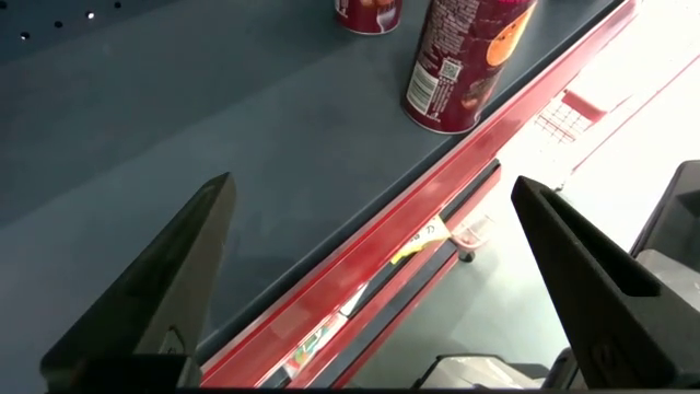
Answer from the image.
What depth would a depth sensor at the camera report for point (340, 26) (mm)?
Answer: 347
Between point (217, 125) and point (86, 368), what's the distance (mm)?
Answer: 230
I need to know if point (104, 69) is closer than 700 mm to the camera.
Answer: yes
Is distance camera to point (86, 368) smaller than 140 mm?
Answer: yes
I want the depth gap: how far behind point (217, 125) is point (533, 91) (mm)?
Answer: 63
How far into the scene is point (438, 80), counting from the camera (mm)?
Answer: 252
